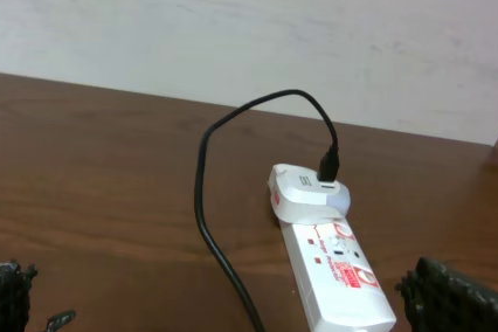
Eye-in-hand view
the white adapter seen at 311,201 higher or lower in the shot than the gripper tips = Higher
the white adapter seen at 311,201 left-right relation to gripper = Right
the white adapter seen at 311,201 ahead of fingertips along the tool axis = 22 centimeters
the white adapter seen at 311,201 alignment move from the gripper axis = Right: 9 centimeters, down: 10 centimeters
